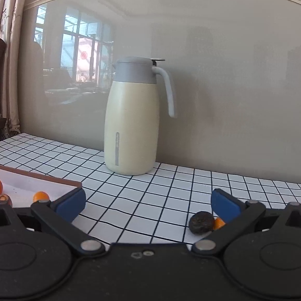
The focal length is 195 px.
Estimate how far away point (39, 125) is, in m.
0.69
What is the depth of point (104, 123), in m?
0.60
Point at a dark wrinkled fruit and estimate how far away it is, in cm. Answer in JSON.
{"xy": [201, 222], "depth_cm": 27.9}
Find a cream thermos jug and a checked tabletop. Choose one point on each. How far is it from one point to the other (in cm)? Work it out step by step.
Cream thermos jug: at (131, 129), depth ≈ 42.7 cm
Checked tabletop: at (179, 175), depth ≈ 48.3 cm
Difference in the image plane ≈ 16.2 cm
Depth difference = 48.3 - 42.7 = 5.6 cm
Total distance = √(difference in the image plane² + depth difference²) = √(16.2² + 5.6²) = 17.1 cm
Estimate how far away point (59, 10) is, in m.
0.53
